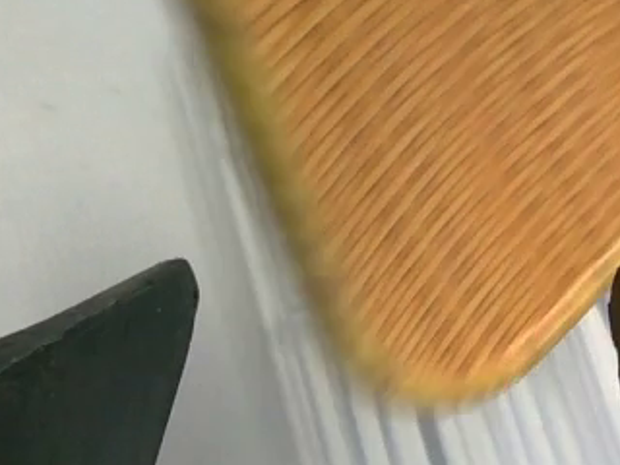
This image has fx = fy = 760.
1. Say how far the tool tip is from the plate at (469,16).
~0.070 m
